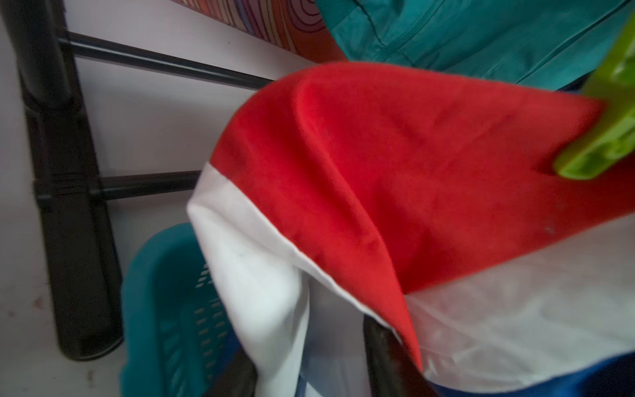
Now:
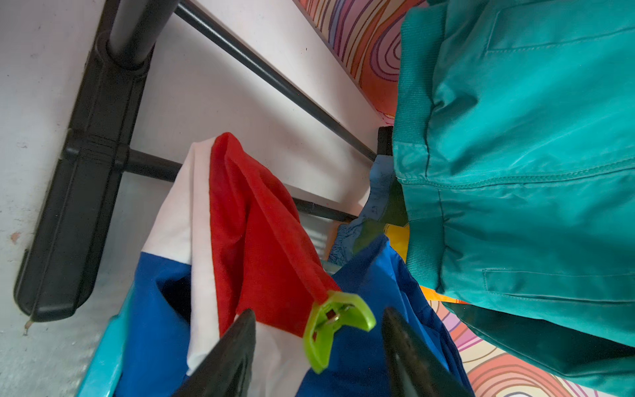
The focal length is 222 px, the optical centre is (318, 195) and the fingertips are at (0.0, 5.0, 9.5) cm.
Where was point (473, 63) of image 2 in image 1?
out of view
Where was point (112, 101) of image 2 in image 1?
[59, 140]
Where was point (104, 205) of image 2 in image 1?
[101, 235]
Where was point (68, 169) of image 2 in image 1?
[50, 215]
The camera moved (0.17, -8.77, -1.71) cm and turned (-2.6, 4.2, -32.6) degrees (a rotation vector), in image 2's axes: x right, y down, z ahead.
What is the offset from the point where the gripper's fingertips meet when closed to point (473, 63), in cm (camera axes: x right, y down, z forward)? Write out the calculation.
Match in image 1: out of view, so can't triangulate
Depth by eye ≈ 15.9 cm
Right of the camera ≈ 11.1 cm
Down from the camera ≈ -8.9 cm
From the fingertips = (right, down, depth) - fingertips = (11.1, -8.9, 15.9) - (0.0, 5.0, 9.5) = (11.1, -13.9, 6.4) cm
Between the fingers? no
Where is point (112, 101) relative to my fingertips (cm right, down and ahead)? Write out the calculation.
Match in image 1: (59, 140)
Lens distortion: small
Corrected for the turn = (59, 140) rotated by (2.6, -4.2, 32.6) degrees = (94, -28)
Shift in y = -28 - 101 = -129 px
Pixels from centre = -28 - 195 = -223 px
Depth = (focal length × move down - pixels from centre × move ahead) / shift = (222 × (-8.77) - (-223) × (-1.71)) / (-129) = (-1946.94 - 381.33) / (-129) = -2328.27 / (-129) = 18.0 cm
Right of the camera ≈ -16.8 cm
Down from the camera ≈ -7.2 cm
From the fingertips = (right, down, depth) - fingertips = (-16.8, -7.2, 18.0) - (0.0, 5.0, 9.5) = (-16.8, -12.2, 8.5) cm
Between the fingers? no
